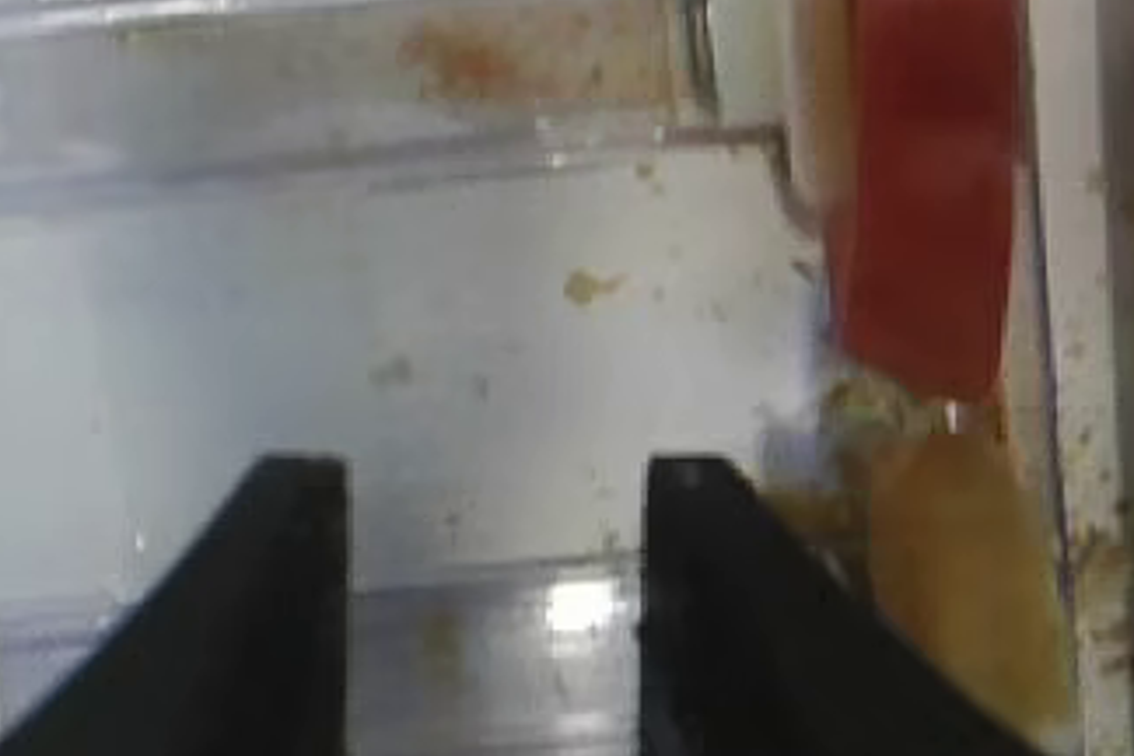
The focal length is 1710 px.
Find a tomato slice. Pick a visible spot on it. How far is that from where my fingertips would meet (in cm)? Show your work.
Where the fingertips would meet: pixel (499, 578), depth ≈ 12.1 cm
Tomato slice: pixel (918, 239), depth ≈ 19.9 cm
Forward = object depth - fingertip depth = 19.9 - 12.1 = 7.8 cm
Right of the fingertips ≈ 4.9 cm
Down from the fingertips ≈ -2.1 cm
Straight-line distance = sqrt(forward^2 + right^2 + down^2) = sqrt(7.8^2 + 4.9^2 + (-2.1)^2) = 9.4 cm
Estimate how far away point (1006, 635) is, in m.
0.196
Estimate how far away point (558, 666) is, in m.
0.279
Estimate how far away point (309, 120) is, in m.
0.266
